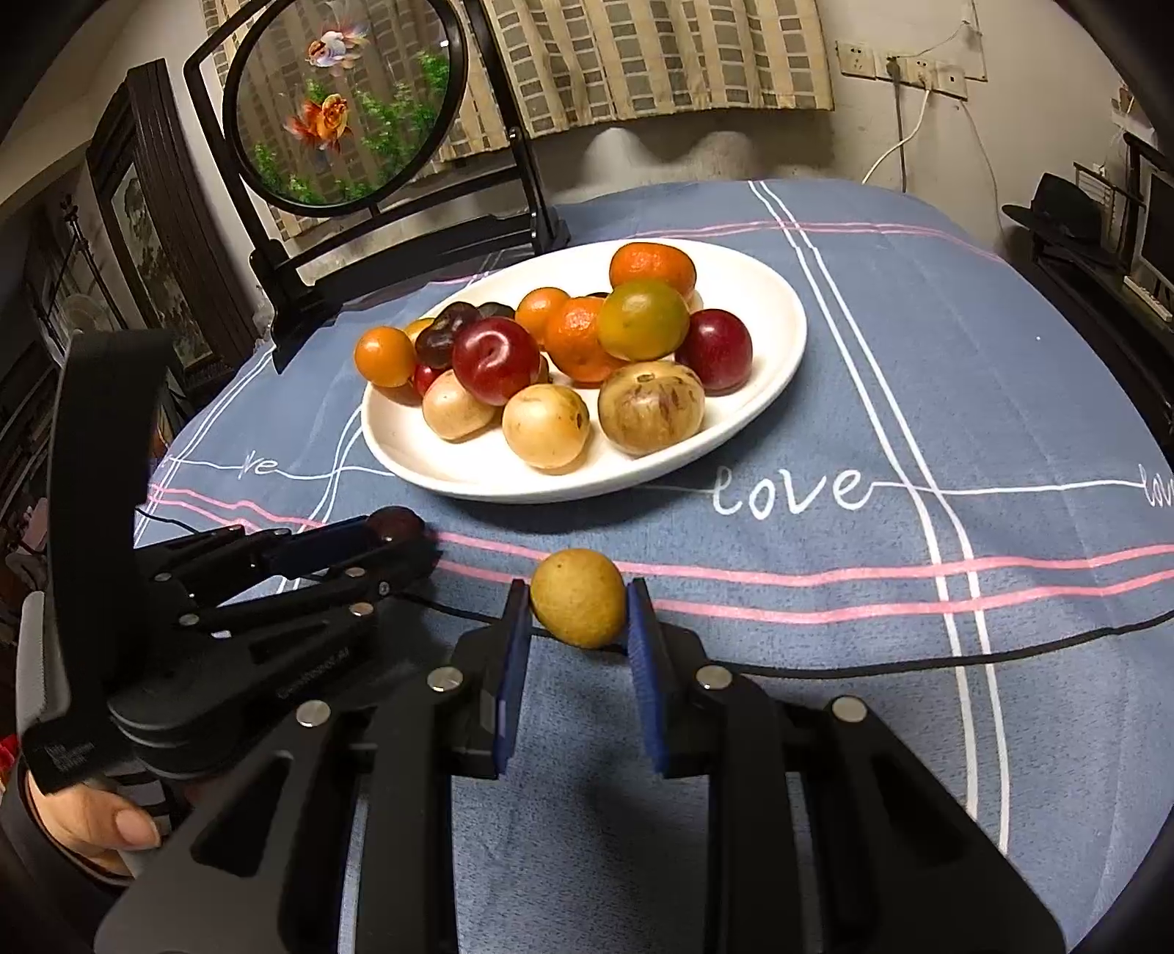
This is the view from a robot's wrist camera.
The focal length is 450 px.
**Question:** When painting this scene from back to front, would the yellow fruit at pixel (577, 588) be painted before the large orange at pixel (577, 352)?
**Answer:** No.

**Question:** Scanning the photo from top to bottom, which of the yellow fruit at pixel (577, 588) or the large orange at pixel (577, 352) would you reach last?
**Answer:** The yellow fruit.

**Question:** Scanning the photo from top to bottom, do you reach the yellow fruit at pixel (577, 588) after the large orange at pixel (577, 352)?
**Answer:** Yes.

